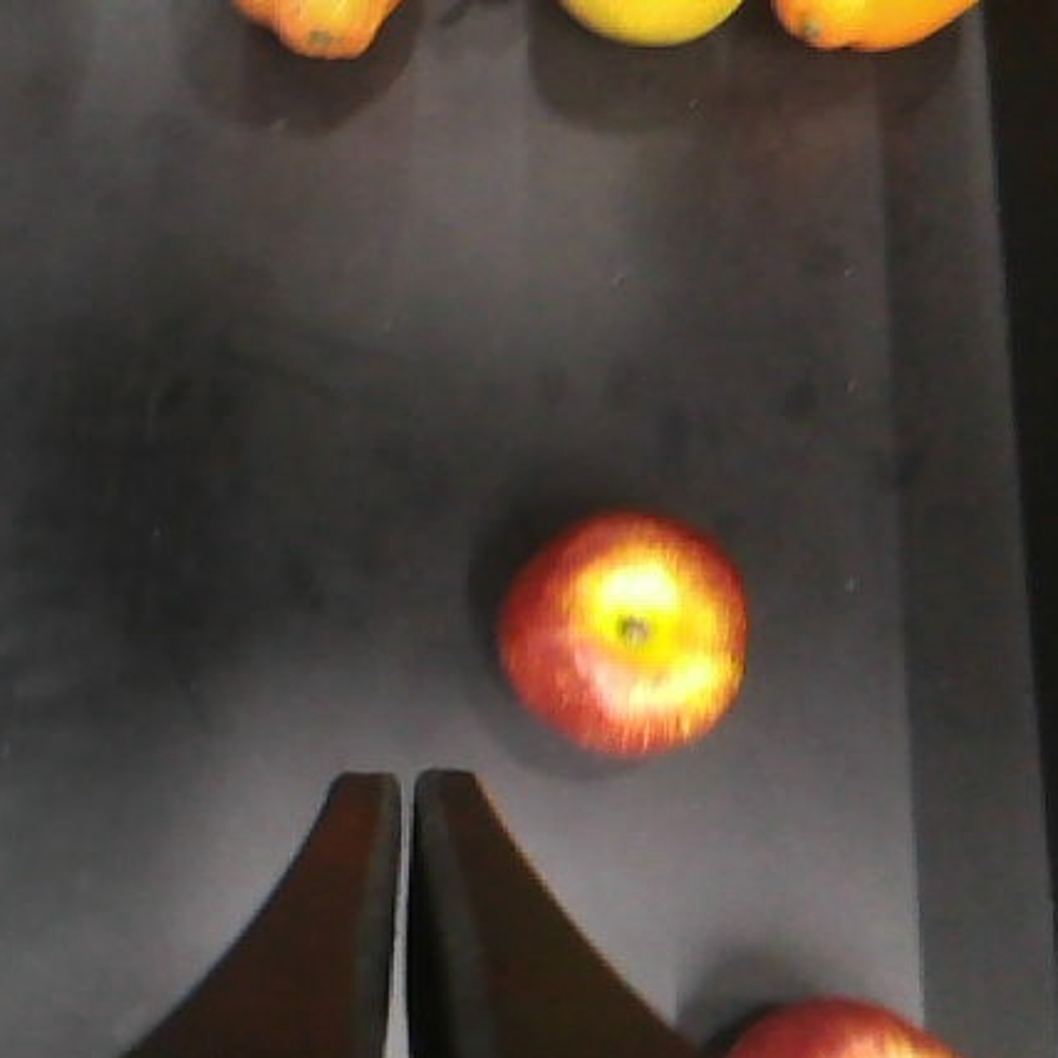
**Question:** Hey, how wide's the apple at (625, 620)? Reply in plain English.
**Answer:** 7.3 centimeters wide.

